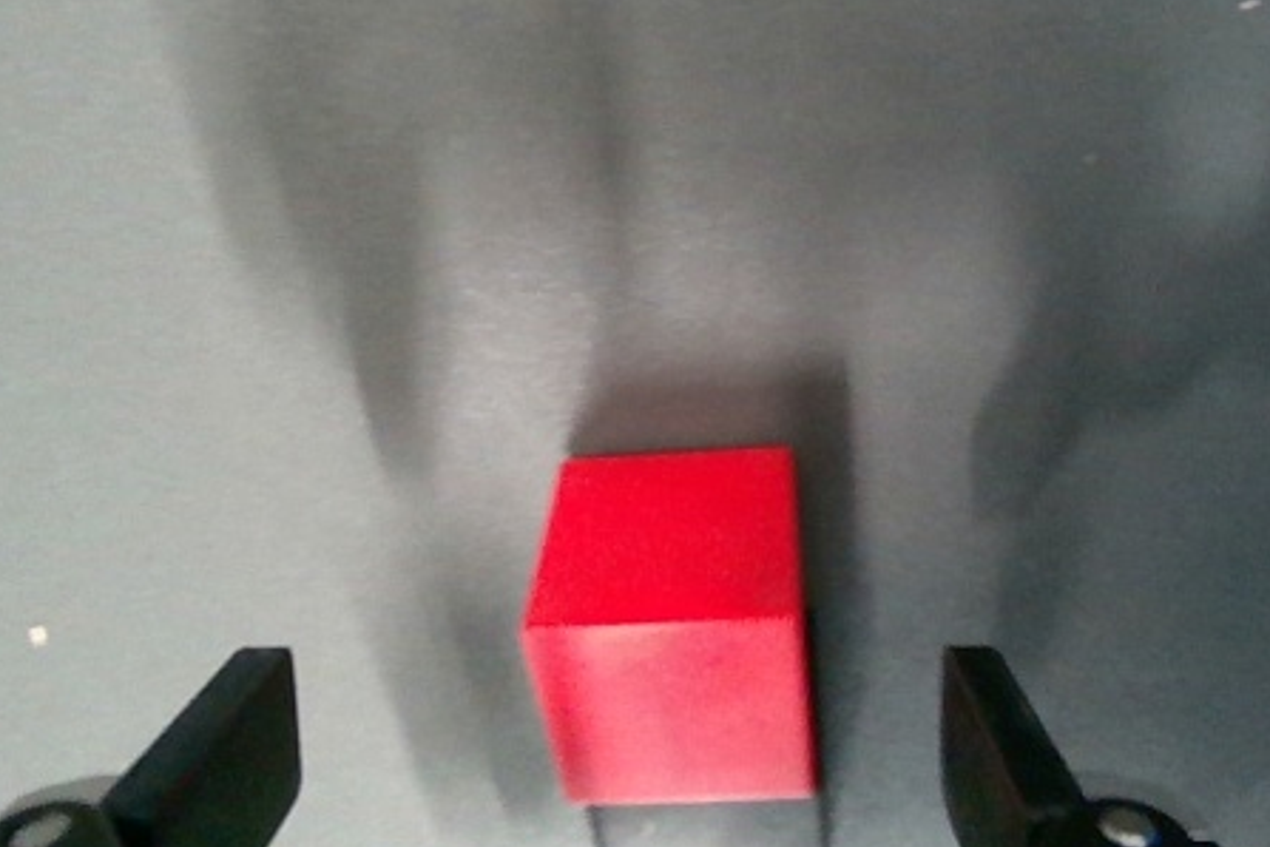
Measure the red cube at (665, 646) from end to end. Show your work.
Actual span: about 4.7 cm
Edges: (654, 457), (675, 800)
Span in the image = sqrt((675 - 654)^2 + (800 - 457)^2) = 344 px
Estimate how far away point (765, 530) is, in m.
0.148
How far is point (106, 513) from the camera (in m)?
0.177
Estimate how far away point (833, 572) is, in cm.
17.5
